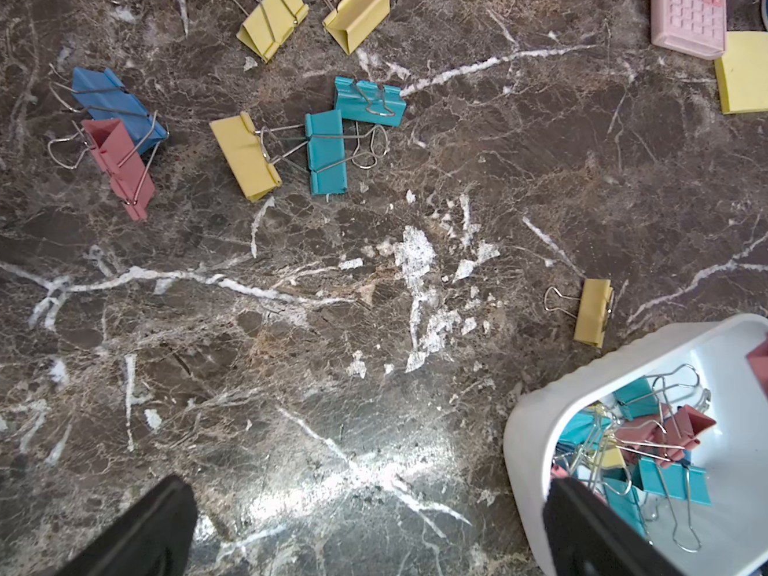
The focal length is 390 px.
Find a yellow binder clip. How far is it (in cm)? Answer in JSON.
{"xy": [353, 18], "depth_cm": 28.1}
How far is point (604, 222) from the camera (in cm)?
34.8
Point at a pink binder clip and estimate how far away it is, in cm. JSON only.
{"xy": [109, 140], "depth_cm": 20.7}
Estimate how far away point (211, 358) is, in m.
0.259
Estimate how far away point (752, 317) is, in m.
0.296
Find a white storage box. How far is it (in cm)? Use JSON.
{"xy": [761, 463], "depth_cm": 33.3}
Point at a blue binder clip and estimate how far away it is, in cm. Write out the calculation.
Position in the image: (360, 105)
Edges: (335, 96), (405, 108)
Span in pixels = √((405 - 335)² + (108 - 96)²) = 71 px
Actual span ≈ 5.0 cm
Depth = focal length · actual span / span in pixels = 390 · 5.0 / 71 = 27.5 cm
